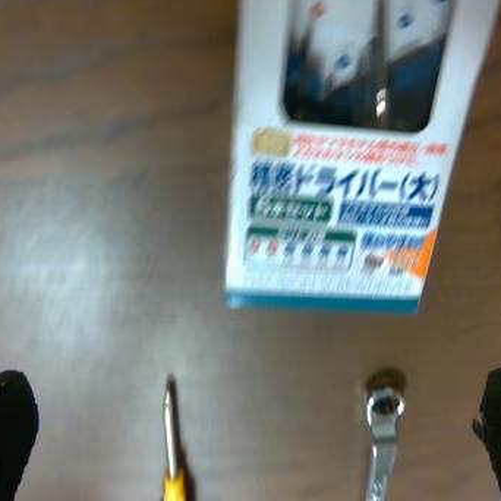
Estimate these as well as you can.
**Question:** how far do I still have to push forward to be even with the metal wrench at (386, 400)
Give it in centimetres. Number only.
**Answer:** 10.2

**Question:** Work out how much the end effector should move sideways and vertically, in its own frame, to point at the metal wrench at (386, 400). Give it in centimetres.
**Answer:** right by 6.5, down by 9.5

